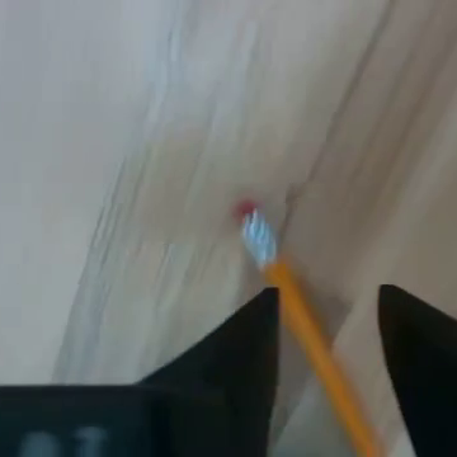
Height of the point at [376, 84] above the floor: 0 in.
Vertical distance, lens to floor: 5 in.
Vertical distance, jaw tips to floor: 1 in.
